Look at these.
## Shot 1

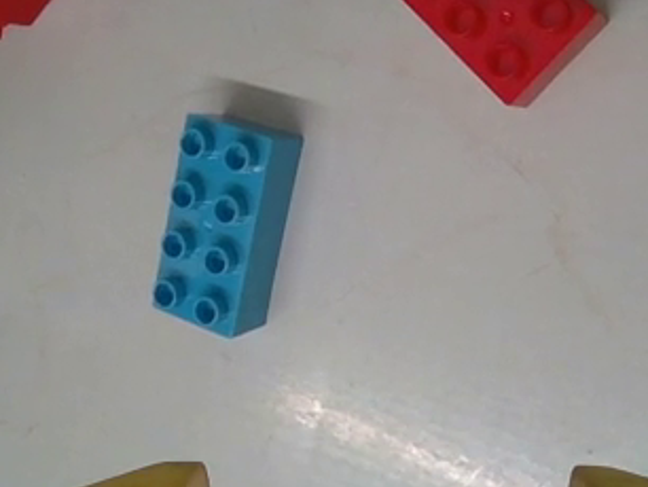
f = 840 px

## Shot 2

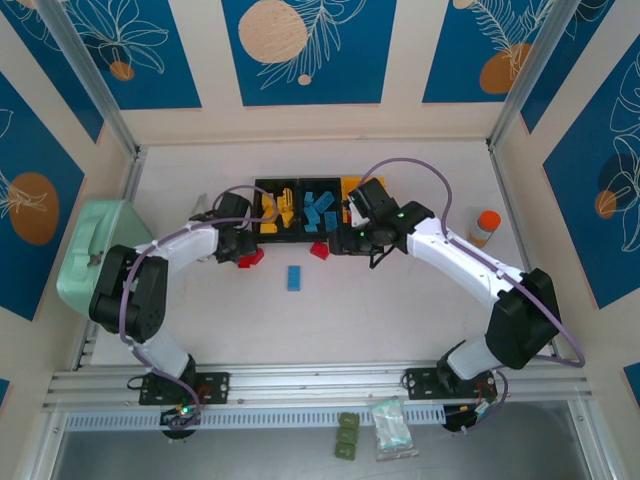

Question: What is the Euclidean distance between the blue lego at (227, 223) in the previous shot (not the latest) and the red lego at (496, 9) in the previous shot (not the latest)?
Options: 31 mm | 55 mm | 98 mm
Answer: 98 mm

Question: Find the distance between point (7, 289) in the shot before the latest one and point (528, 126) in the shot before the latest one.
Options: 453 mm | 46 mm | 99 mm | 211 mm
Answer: 211 mm

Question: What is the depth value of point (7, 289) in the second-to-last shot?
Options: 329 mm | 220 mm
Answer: 329 mm

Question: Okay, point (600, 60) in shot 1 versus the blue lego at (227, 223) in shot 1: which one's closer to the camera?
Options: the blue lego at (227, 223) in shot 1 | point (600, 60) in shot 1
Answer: point (600, 60) in shot 1

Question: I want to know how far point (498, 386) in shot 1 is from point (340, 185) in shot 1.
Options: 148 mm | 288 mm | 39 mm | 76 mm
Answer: 76 mm

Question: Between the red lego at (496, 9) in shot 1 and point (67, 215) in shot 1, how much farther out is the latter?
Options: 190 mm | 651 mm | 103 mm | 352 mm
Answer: 103 mm

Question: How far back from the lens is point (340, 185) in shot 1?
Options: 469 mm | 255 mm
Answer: 255 mm

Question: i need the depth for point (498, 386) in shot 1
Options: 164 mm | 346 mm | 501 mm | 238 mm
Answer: 238 mm

